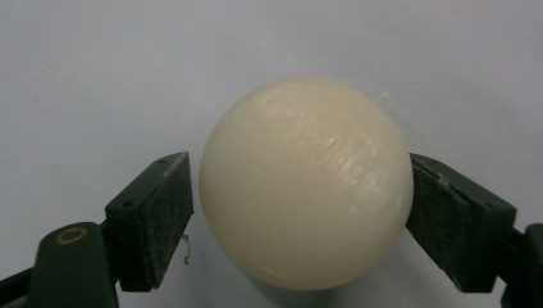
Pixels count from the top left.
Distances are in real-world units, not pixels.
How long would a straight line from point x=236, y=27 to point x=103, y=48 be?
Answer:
approximately 64 millimeters
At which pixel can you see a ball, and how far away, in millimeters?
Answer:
x=305, y=184, 73 millimeters
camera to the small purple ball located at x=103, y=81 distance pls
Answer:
The camera can't see the small purple ball from here.
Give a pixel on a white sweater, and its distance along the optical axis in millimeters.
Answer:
I can't spot any white sweater.
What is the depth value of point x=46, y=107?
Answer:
approximately 126 millimeters
